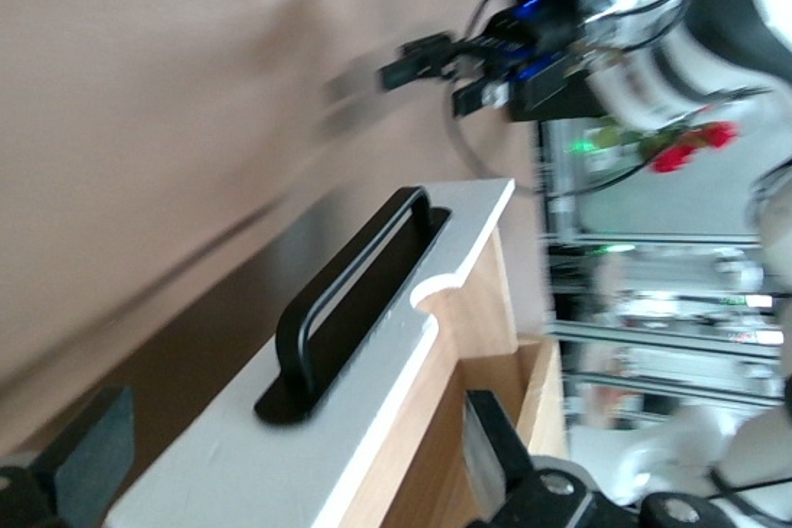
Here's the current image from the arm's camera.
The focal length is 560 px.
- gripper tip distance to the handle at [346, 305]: 0.125 m.
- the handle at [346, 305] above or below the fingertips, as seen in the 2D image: Above.
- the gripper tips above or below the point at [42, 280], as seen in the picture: Below.
